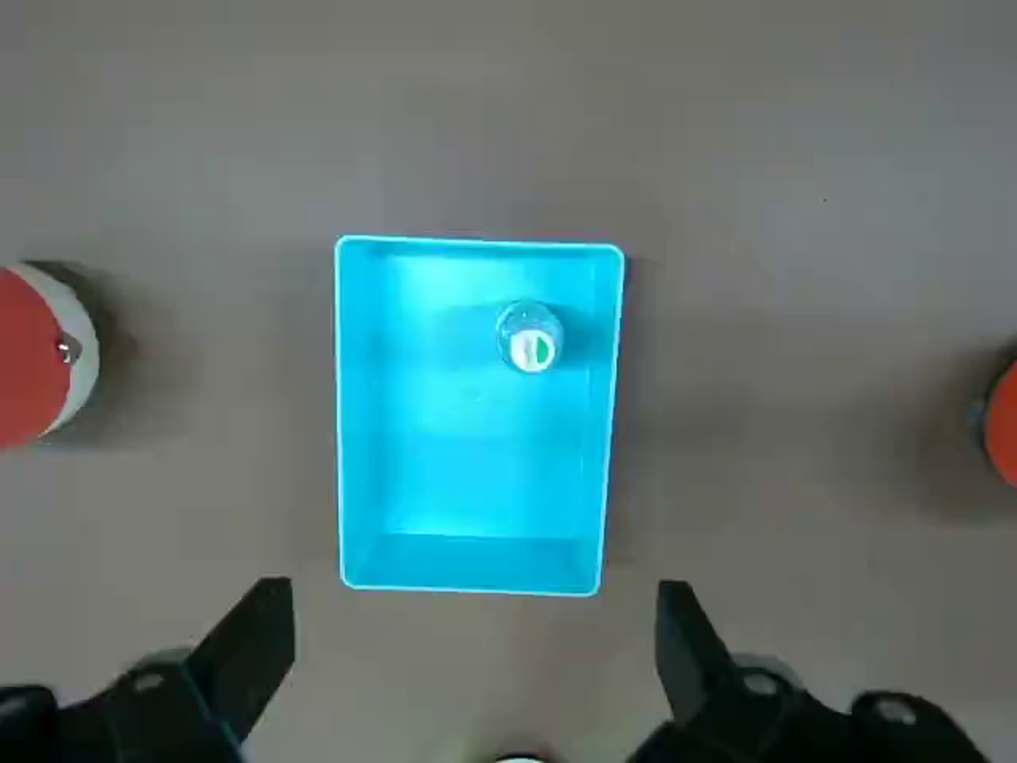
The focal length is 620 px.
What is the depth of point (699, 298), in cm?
61.6
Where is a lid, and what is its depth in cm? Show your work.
Position in the image: (34, 372)
Edge pixels: (34, 291), (34, 437)
Size in pixels = 437 − 291 = 146 px
True size ≈ 12.9 cm
Depth = focal length × true size ÷ size in pixels = 620 × 12.9 ÷ 146 = 54.8 cm
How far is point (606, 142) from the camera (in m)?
0.59
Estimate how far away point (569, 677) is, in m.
0.70
